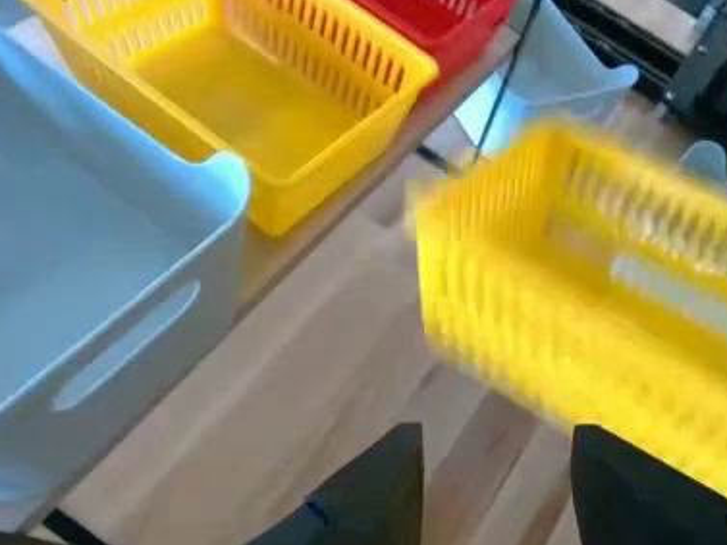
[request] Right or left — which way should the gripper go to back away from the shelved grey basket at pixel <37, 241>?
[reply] right
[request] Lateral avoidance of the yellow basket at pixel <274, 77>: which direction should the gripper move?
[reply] right
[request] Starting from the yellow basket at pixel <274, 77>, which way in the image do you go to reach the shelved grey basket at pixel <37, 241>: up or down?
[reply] down
